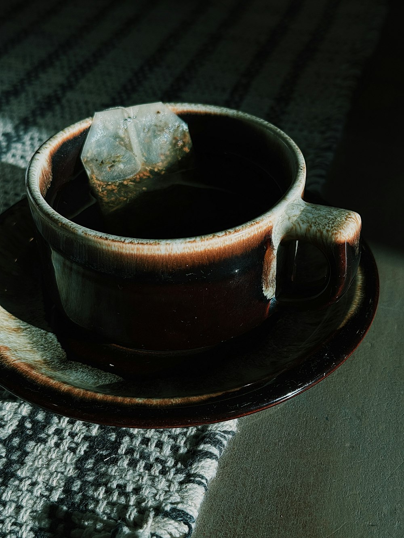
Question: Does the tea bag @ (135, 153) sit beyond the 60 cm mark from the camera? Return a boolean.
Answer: false

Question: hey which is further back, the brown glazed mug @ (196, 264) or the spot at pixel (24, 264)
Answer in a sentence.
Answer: Comparing the brown glazed mug @ (196, 264) with the spot at pixel (24, 264), the object at greater depth is the spot at pixel (24, 264).

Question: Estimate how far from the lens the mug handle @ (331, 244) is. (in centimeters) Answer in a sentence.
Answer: The camera sees the mug handle @ (331, 244) at a depth of 26.5 cm.

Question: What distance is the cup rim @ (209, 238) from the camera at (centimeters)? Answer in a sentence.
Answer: The camera sees the cup rim @ (209, 238) at a depth of 25.5 cm.

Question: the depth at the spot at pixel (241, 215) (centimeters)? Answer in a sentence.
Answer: The image puts the spot at pixel (241, 215) at a depth of 31.0 cm.

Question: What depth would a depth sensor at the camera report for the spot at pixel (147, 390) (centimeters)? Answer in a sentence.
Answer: The image puts the spot at pixel (147, 390) at a depth of 26.9 cm.

